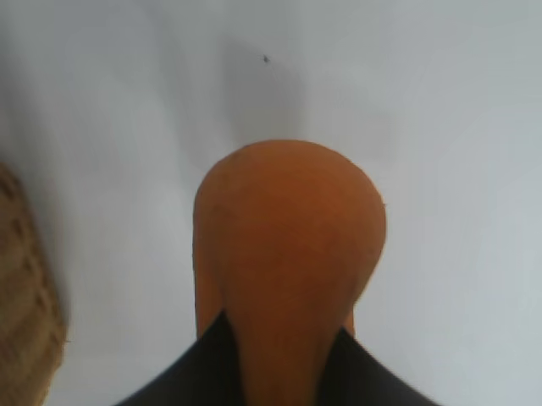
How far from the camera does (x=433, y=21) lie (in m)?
0.161

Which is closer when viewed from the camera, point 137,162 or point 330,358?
point 330,358

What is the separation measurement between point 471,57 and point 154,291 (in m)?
0.178

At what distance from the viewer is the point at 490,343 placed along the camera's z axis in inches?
7.80

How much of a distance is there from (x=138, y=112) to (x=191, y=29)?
1.73 inches

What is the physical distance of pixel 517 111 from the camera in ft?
0.546

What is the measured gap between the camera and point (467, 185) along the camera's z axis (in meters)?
0.179

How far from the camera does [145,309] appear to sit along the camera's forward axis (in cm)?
22.6

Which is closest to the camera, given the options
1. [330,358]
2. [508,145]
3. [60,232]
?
[330,358]

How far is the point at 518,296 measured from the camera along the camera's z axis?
0.189 m

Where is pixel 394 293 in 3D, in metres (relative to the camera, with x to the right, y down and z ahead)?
(0.055, 0.046, 0.199)

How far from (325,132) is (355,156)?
16mm

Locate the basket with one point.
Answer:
(25, 314)

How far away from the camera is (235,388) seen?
2.68 inches

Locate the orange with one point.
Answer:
(288, 245)

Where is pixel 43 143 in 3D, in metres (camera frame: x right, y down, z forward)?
(-0.108, -0.024, 0.206)

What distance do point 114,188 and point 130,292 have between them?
56 mm

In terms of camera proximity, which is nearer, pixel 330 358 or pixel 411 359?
pixel 330 358

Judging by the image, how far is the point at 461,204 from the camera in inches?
7.15
